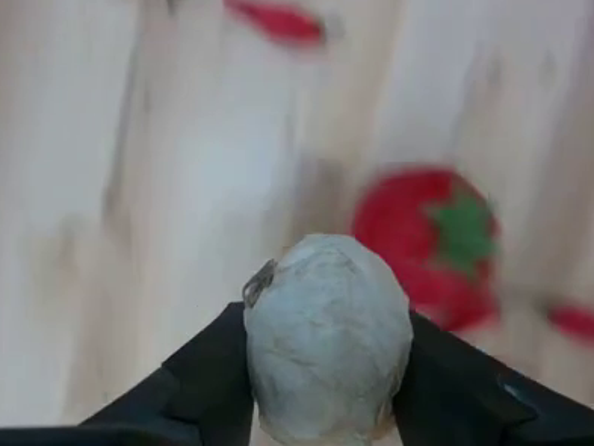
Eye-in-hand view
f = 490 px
The picture puts the red tomato @ [430, 244] at a depth of 262 mm.
Pixel [498, 303] sits 267 mm from the camera.
From the camera's viewpoint, the farther of the white garlic @ [327, 345] and pixel [369, 195] is pixel [369, 195].
Measured point to point, pixel [88, 221] and the white garlic @ [327, 345] are 224 mm apart.
The estimated depth of pixel [56, 6] from the camera is 262 mm.
Between pixel [268, 303] and the red tomato @ [430, 244], the distance is 187 mm.
The camera sees pixel [268, 303] at a depth of 90 mm.
